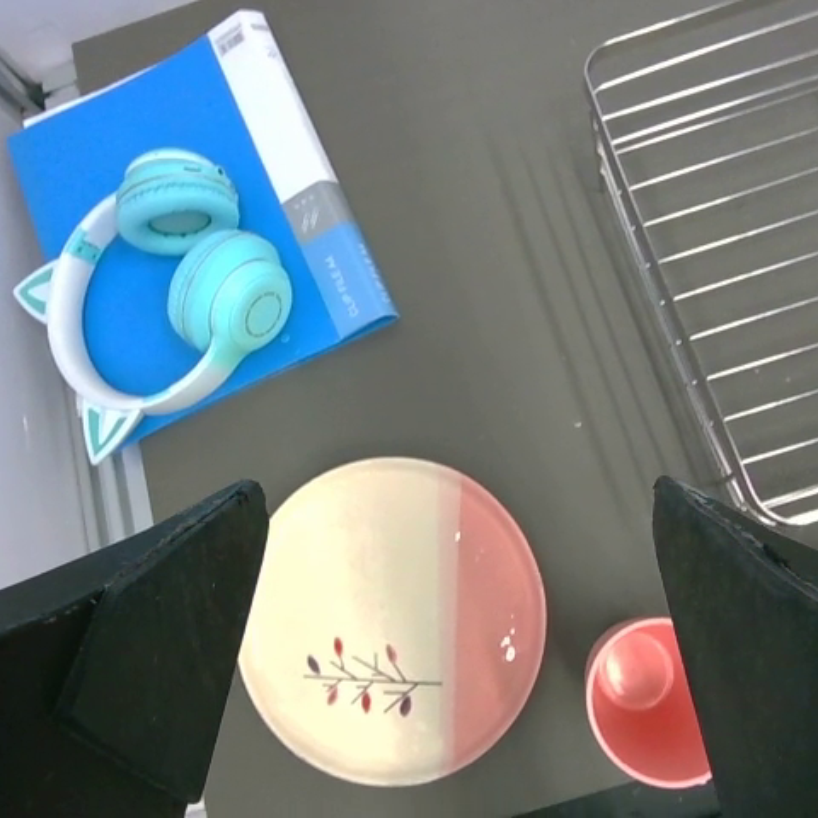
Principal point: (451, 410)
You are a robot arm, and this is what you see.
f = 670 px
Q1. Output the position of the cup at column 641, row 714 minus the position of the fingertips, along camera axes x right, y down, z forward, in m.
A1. 0.115, 0.166, 0.254

